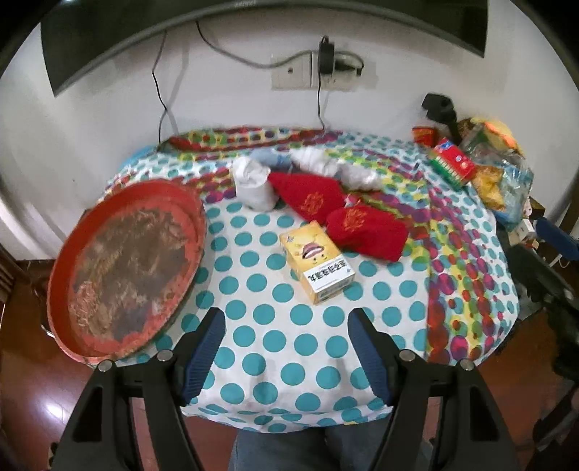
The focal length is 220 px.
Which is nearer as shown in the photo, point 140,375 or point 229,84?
point 140,375

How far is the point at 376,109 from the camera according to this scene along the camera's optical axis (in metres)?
0.412

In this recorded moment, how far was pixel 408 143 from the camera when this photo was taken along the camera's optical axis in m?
0.457

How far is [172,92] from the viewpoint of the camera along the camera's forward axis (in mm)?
359

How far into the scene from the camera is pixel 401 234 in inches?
9.65

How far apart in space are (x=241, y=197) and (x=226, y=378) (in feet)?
0.783

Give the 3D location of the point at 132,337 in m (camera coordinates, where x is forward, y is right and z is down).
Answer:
(0.212, -0.190, 0.108)

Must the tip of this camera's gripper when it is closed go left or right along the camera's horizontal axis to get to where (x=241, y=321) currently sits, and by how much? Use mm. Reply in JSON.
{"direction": "left", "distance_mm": 49}

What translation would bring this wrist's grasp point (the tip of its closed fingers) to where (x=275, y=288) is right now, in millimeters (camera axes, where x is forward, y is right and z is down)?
(123, -12, 9)

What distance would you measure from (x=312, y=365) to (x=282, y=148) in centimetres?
40.0

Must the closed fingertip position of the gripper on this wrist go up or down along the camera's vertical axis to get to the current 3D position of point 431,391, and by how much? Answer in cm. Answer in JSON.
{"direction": "down", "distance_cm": 2.0}

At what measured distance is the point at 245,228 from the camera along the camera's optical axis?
0.306 meters

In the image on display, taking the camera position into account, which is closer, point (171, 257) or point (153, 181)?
point (171, 257)

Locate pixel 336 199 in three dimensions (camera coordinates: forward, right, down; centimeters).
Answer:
(28.8, 6.7, -6.7)

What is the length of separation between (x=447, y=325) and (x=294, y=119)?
0.492 m

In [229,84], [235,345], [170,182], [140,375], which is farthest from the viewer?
[229,84]

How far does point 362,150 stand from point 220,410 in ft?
1.678

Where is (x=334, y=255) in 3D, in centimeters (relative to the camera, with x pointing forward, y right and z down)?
(24.2, 5.4, 0.7)

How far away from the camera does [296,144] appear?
437 mm

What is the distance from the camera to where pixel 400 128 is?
17.54 inches

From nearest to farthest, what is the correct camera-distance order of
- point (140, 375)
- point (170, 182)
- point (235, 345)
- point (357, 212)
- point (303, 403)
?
1. point (140, 375)
2. point (303, 403)
3. point (235, 345)
4. point (357, 212)
5. point (170, 182)

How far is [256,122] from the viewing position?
0.448 metres

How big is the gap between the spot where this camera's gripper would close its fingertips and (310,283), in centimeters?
9.9

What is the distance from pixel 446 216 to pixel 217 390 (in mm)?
424

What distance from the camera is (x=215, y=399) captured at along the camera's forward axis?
182 millimetres

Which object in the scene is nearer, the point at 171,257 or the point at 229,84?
the point at 171,257

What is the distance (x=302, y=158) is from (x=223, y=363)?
281 mm
